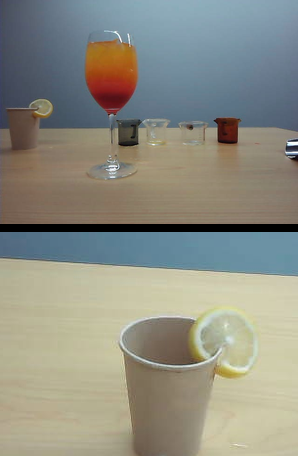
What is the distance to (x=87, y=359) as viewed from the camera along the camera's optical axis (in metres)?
0.475

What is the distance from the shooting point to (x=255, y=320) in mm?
562

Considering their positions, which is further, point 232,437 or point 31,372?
point 31,372

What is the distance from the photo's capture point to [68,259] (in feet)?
2.483

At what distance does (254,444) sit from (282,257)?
0.432m

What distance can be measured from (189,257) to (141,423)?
0.441m

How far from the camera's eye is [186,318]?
1.150ft

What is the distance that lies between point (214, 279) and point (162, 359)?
1.186 feet

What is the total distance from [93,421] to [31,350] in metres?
0.140

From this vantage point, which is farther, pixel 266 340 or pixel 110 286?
pixel 110 286

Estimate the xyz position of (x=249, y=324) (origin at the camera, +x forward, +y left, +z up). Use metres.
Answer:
(0.314, -0.072, 0.014)

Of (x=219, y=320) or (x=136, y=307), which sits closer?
(x=219, y=320)

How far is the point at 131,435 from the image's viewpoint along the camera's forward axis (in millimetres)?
374

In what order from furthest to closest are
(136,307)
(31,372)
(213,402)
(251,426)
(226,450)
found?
(136,307)
(31,372)
(213,402)
(251,426)
(226,450)

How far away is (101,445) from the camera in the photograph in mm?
363

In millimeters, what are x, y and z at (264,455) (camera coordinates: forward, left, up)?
(350, -91, -88)

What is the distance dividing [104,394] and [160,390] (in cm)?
12.4

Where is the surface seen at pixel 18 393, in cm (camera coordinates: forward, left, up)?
(42.6, 11.7, -4.3)

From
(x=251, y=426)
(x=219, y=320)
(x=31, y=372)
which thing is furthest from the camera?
(x=31, y=372)

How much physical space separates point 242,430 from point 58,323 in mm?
274

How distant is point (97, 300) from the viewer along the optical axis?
0.614 meters

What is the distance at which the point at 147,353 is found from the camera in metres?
0.353

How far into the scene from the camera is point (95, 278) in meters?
0.687
